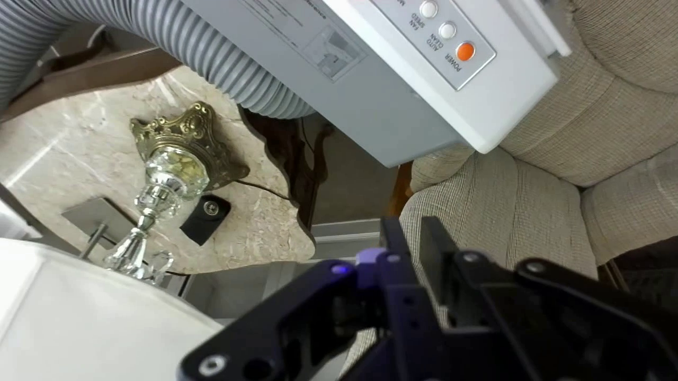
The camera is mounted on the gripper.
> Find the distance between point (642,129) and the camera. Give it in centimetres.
Approx. 83.0 centimetres.
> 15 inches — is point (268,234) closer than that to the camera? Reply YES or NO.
NO.
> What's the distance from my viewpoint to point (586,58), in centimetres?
Approx. 74.8 centimetres.
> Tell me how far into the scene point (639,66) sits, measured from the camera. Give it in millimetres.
Approx. 723 millimetres.
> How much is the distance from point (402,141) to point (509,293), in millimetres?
Approx. 372 millimetres.
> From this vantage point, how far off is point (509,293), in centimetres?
Approx. 10.0 centimetres.
